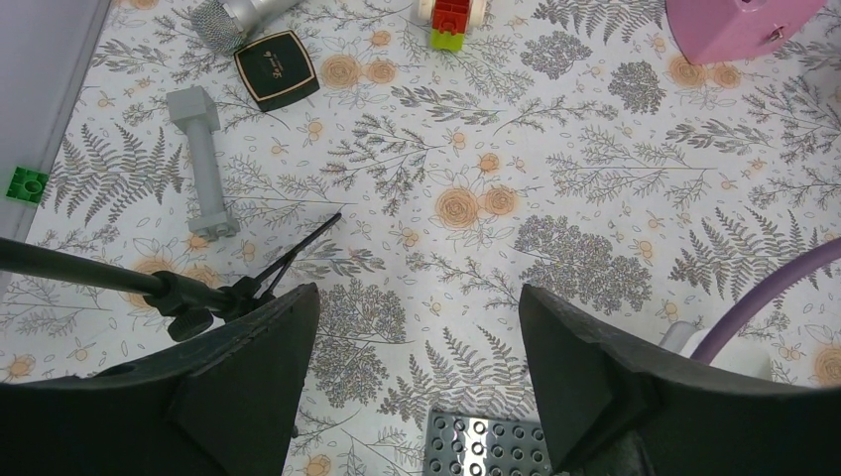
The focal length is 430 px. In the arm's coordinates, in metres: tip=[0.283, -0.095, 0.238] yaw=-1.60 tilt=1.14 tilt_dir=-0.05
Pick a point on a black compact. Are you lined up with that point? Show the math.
Black compact: at (273, 59)
Where the gripper would land if lowered straight down: (406, 332)
Offset right in the image ≈ -0.130 m
Offset up in the image ≈ 0.251 m
Image right, in the arm's axes = (cos(yaw), sin(yaw)) = (cos(-1.60), sin(-1.60)) = (-0.029, -1.000)
Image up, in the arm's axes = (-sin(yaw), cos(yaw)) = (1.000, -0.029)
Move = offset right × image right + offset up × image up = -0.130 × (-0.029, -1.000) + 0.251 × (1.000, -0.029) = (0.255, 0.123) m
Target = tip + move = (0.283, -0.095) + (0.255, 0.123) = (0.538, 0.028) m
Length of the move = √(0.255² + 0.123²) = 0.283 m
Lined up (within 0.02 m)? 0.283 ≥ 0.02, so no
